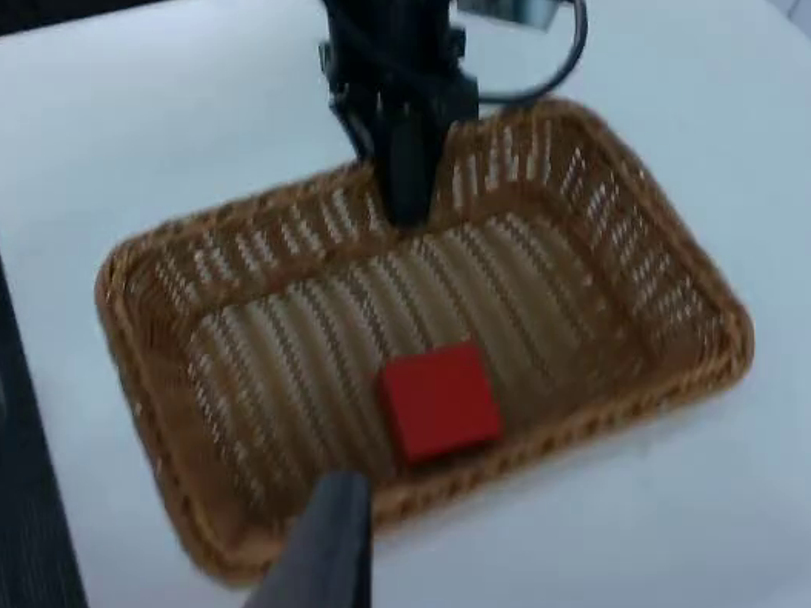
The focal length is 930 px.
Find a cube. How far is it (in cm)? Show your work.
Pixel: (439, 402)
Opposite edges: (387, 418), (492, 388)
Size in pixels = √((492 − 387)² + (418 − 388)²) = 109 px
Actual size ≈ 6.3 cm
Distance = focal length × actual size / size in pixels = 930 × 6.3 / 109 = 53.8 cm
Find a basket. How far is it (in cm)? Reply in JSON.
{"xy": [685, 287], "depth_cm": 56.2}
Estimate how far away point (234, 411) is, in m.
0.560
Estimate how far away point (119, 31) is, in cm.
79.6
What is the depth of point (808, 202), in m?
0.723
